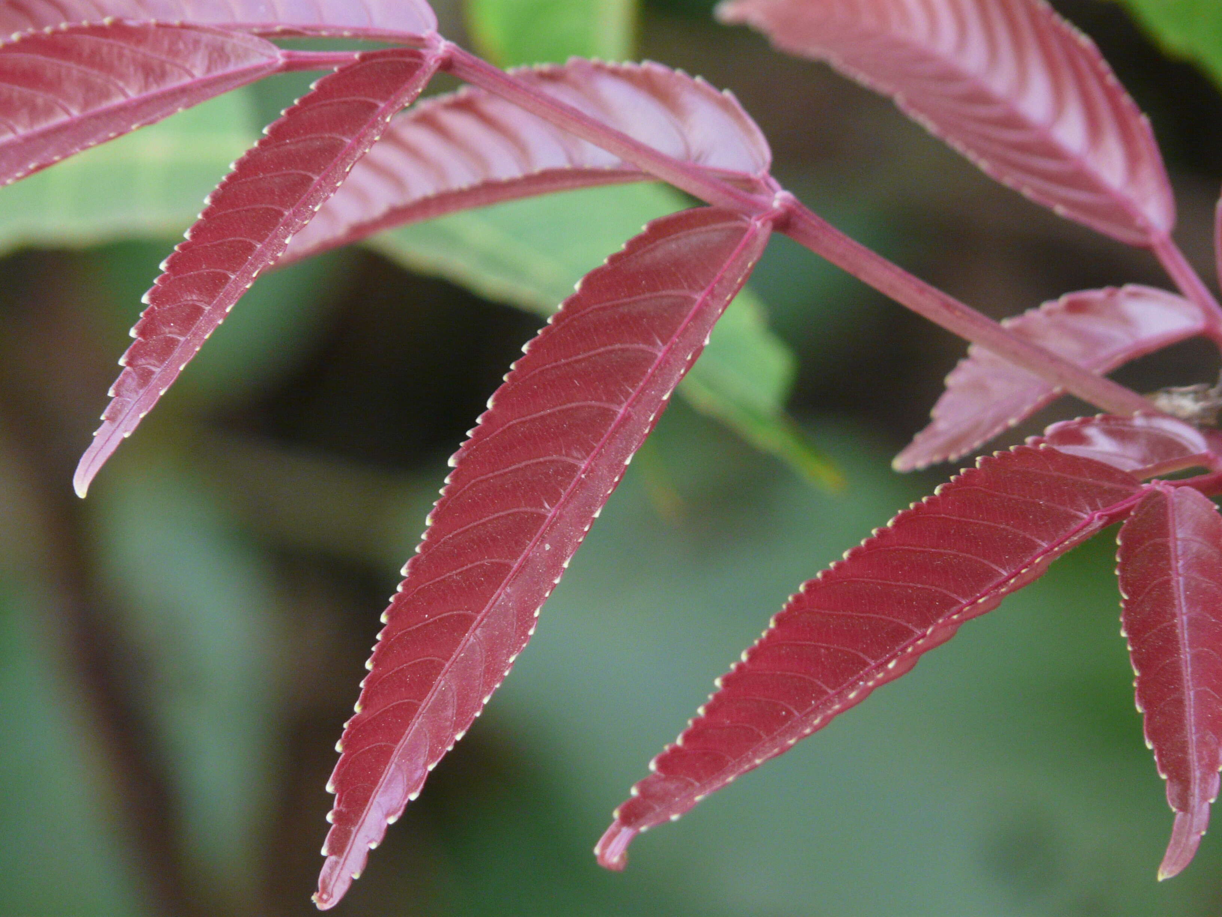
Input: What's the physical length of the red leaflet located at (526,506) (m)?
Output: End to end, the red leaflet located at (526,506) spans about 0.070 meters.
